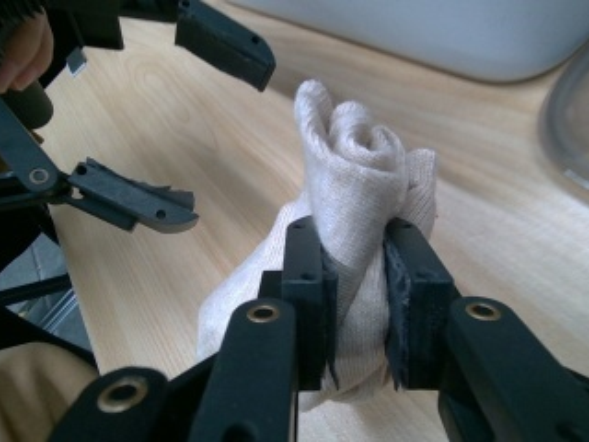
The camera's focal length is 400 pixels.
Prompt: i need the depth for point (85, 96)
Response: 39.1 cm

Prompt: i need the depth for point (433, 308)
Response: 6.9 cm

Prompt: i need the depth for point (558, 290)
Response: 12.0 cm

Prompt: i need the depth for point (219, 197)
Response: 22.3 cm

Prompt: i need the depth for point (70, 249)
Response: 27.7 cm

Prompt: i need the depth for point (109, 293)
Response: 23.4 cm

